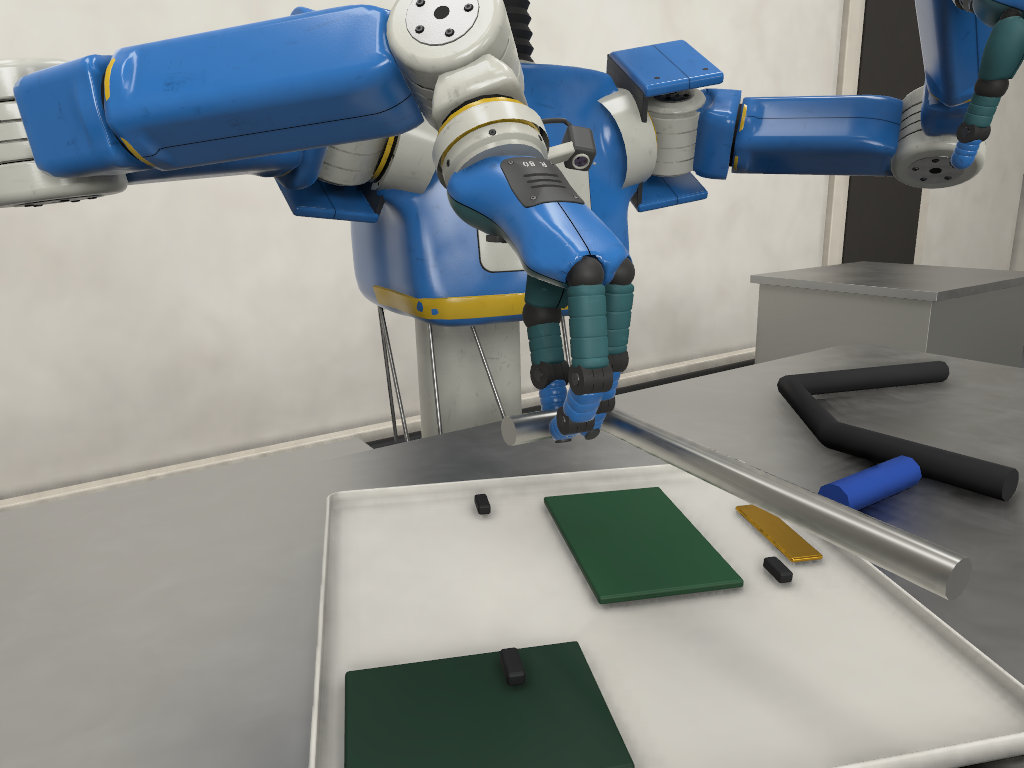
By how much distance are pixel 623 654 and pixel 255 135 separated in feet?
1.258

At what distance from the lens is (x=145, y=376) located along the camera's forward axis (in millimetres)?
2709

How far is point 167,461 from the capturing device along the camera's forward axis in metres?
2.813

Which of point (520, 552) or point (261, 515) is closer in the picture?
point (520, 552)

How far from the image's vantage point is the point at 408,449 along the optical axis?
79.2cm

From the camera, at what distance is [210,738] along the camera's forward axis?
1.220 ft

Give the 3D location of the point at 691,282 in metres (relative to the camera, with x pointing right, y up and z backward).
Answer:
(1.061, 0.600, -4.218)

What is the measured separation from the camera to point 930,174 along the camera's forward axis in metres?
0.847

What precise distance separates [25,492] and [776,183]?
422.4cm

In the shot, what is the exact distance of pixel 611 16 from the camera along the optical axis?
3537mm

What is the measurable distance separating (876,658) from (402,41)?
43.8cm

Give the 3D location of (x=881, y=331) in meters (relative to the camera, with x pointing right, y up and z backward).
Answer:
(1.231, 0.175, -2.377)

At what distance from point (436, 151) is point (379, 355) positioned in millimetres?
2882

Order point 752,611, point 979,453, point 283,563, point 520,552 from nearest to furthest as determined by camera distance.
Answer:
point 752,611
point 520,552
point 283,563
point 979,453

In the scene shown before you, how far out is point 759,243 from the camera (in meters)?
4.481

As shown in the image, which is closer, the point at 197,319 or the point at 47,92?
the point at 47,92

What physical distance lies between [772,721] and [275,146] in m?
0.439

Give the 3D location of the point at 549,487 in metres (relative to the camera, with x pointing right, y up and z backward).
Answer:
(0.032, -0.088, -0.603)

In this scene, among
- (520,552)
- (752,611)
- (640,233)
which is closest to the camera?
(752,611)

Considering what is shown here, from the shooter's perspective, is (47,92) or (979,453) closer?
(47,92)

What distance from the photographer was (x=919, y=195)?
523.8 cm

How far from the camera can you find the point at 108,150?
0.444 metres

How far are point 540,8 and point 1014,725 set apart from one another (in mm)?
3523
